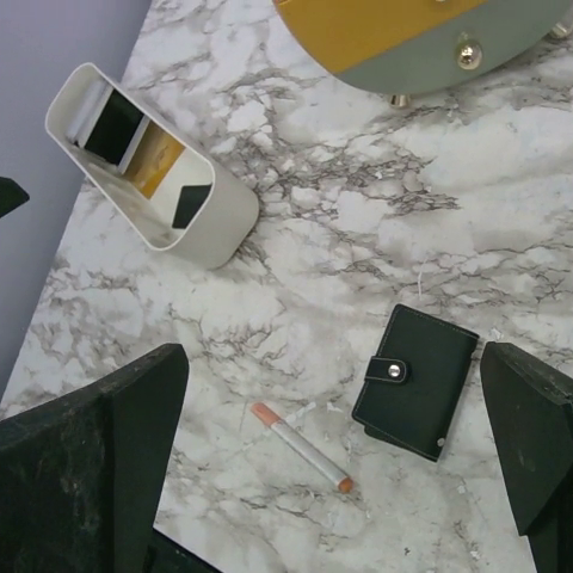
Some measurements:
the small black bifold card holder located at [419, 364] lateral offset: right by 5.8 cm
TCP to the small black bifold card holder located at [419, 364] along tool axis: 13.9 cm
